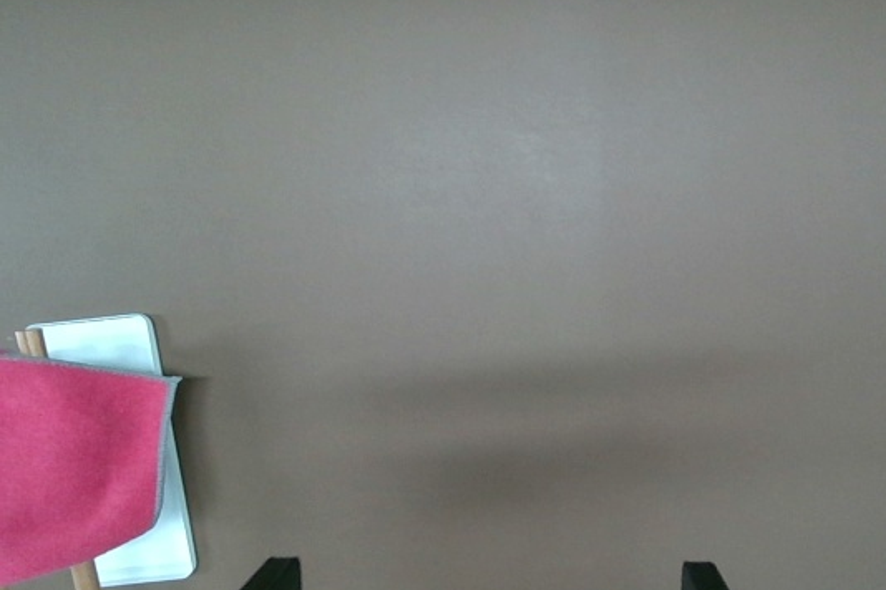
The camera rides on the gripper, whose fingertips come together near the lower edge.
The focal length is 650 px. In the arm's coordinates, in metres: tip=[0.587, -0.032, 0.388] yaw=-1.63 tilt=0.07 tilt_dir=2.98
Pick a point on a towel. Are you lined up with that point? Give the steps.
Towel: at (83, 430)
Going straight down, the gripper lands at: (527, 331)
Gap right in the picture ~ -0.321 m
Gap up in the picture ~ -0.049 m
Picture right, in the arm's axes = (cos(yaw), sin(yaw)) = (cos(-1.63), sin(-1.63)) = (-0.059, -0.998)
Picture up, in the arm's axes = (-sin(yaw), cos(yaw)) = (0.998, -0.059)
Move = gap right * picture right + gap up * picture up = -0.321 * (-0.059, -0.998) + (-0.049) * (0.998, -0.059) = (-0.030, 0.323) m
New position = tip + move = (0.587, -0.032) + (-0.030, 0.323) = (0.557, 0.291) m
Distance to move = sqrt((-0.030)**2 + 0.323**2) = 0.324 m
Lined up (within 0.02 m)? 0.324 >= 0.02, so no
